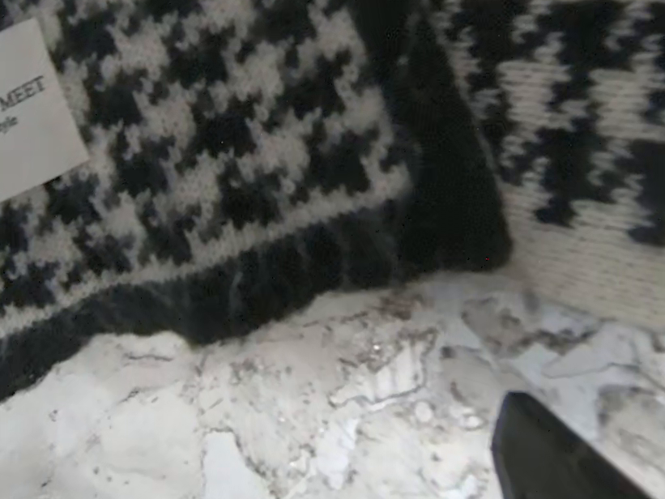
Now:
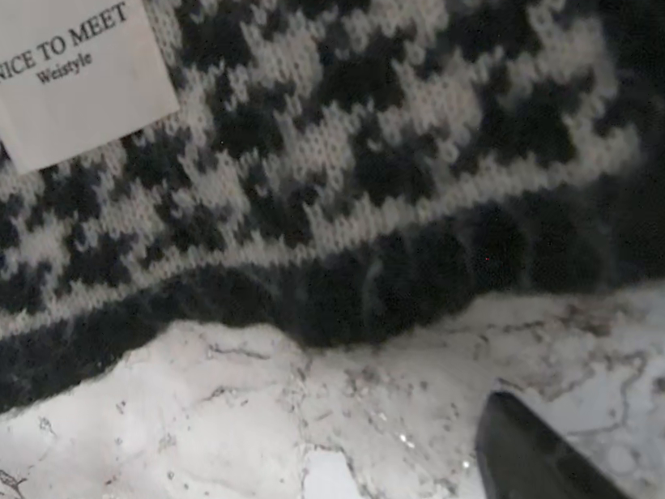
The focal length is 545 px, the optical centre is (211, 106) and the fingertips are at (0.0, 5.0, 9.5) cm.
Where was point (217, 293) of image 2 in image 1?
[127, 307]
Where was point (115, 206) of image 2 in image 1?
[40, 239]
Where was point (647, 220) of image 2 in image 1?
[416, 231]
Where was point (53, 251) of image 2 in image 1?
out of view
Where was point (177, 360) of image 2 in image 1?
[100, 369]
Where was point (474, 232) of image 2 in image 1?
[307, 246]
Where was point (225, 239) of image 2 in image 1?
[130, 262]
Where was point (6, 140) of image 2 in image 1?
out of view
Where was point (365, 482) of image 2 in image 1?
[249, 454]
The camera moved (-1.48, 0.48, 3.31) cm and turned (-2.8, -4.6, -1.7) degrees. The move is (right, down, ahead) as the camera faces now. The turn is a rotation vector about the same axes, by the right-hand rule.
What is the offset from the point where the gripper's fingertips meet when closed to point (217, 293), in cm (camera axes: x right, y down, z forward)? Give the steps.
In image 1: (127, 307)
Lens distortion: small
Without the rotation = (127, 307) rotated by (2.8, 4.6, 1.7) degrees = (167, 274)
Shift in x = 167 - 217 = -50 px
Pixels from centre = 167 - 211 = -44 px
Depth = (focal length * move right - pixels from centre * move ahead) / shift = (545 * (-1.48) - (-44) * 3.31) / (-50) = (-806.6 - (-145.64)) / (-50) = -660.96 / (-50) = 13.2 cm
Right of the camera: about 0.1 cm
Down from the camera: about 4.2 cm
Offset = (right, down, depth) - fingertips = (0.1, 4.2, 13.2) - (0.0, 5.0, 9.5) = (0.1, -0.8, 3.7) cm
Between the fingers? no
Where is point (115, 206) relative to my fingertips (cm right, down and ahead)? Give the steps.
In image 1: (40, 239)
Lens distortion: small
Without the rotation = (40, 239) rotated by (2.8, 4.6, 1.7) degrees = (85, 204)
Shift in x = 85 - 115 = -30 px
Pixels from centre = 85 - 211 = -126 px
Depth = (focal length * move right - pixels from centre * move ahead) / shift = (545 * (-1.48) - (-126) * 3.31) / (-30) = (-806.6 - (-417.06)) / (-30) = -389.54 / (-30) = 13.0 cm
Right of the camera: about -2.3 cm
Down from the camera: about 2.2 cm
Offset = (right, down, depth) - fingertips = (-2.3, 2.2, 13.0) - (0.0, 5.0, 9.5) = (-2.3, -2.8, 3.5) cm
Between the fingers? no
